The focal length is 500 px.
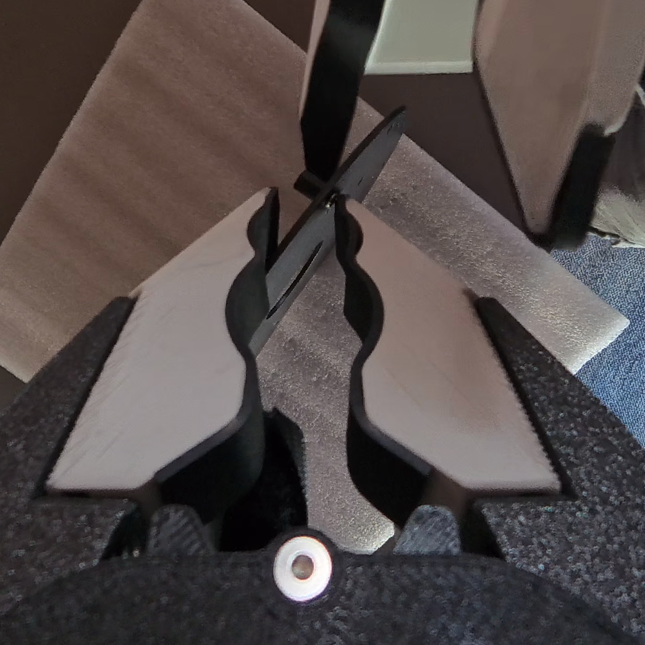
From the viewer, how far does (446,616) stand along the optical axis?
0.05 meters

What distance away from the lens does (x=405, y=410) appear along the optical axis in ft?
0.25

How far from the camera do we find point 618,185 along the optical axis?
54.5 centimetres

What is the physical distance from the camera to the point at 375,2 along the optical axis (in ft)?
0.41

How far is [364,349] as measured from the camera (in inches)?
3.46

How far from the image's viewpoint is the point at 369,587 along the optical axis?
2.17 inches

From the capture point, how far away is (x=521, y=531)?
0.06 metres

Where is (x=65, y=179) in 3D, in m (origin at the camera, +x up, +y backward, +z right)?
(0.086, -0.279, -0.152)

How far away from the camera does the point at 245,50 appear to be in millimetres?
239

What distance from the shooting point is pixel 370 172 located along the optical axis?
0.18 m
